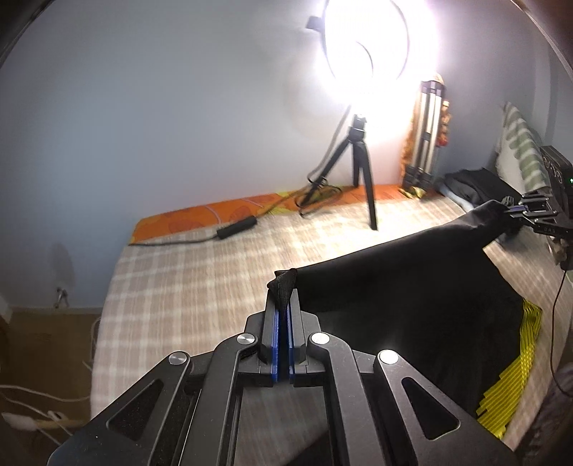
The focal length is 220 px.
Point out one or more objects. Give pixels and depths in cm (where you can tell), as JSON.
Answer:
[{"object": "ring light", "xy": [380, 47]}, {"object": "bed", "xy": [201, 272], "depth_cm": 29.6}, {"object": "black pants", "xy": [412, 287]}]

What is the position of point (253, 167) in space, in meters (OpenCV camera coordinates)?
(-0.060, -0.140, 0.422)

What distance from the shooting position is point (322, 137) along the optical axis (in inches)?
16.13

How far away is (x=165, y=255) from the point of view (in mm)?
322

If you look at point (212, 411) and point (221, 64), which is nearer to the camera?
point (212, 411)

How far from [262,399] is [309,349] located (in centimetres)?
15.3

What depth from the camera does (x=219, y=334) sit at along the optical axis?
0.745ft

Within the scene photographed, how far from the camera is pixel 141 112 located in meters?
0.29

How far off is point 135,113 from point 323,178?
37.5cm

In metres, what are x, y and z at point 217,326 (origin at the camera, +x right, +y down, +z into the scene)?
(-0.077, 0.103, 0.235)

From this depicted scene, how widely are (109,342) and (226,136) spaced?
0.39 metres

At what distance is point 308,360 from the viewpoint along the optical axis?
0.240 ft

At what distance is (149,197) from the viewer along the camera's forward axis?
1.307ft

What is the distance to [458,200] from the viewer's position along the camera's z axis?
45.6 centimetres

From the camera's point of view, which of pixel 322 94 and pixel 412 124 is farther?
pixel 412 124

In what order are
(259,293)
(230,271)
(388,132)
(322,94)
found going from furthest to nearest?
1. (388,132)
2. (322,94)
3. (230,271)
4. (259,293)

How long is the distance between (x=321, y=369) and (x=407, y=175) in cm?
54.0

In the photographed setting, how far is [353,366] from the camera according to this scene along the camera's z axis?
6.4 centimetres
